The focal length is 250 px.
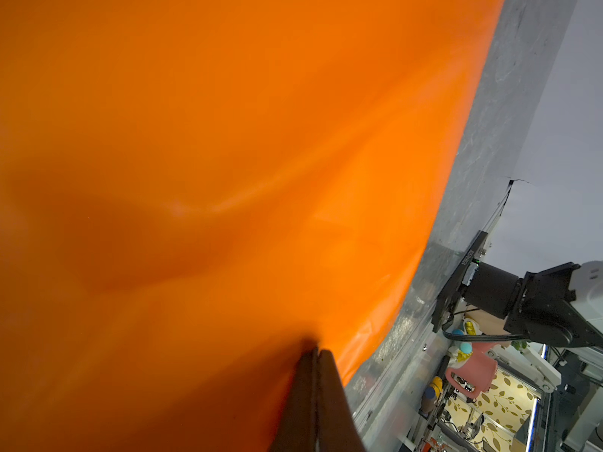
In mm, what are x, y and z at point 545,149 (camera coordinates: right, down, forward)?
(496, -145, 498)

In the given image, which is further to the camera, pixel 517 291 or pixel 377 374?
pixel 517 291

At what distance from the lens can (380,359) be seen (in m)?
0.20

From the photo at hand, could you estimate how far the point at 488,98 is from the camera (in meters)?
0.17

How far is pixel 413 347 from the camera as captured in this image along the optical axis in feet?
0.95

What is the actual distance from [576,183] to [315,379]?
688 millimetres

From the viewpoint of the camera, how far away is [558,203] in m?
0.52

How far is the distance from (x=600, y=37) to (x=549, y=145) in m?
0.17

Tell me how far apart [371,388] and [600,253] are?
63.1 centimetres

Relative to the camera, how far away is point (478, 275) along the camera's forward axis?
0.35 metres

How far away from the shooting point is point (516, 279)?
1.098ft

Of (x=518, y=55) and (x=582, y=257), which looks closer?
(x=518, y=55)

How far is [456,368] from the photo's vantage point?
28.87 inches

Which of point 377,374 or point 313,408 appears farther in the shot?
point 377,374

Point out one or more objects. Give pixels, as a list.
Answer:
- orange wrapping paper [178, 156]

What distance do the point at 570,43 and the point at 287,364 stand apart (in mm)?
639

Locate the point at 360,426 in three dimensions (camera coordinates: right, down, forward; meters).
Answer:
(0.051, 0.163, 0.222)

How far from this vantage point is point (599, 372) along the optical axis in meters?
0.53
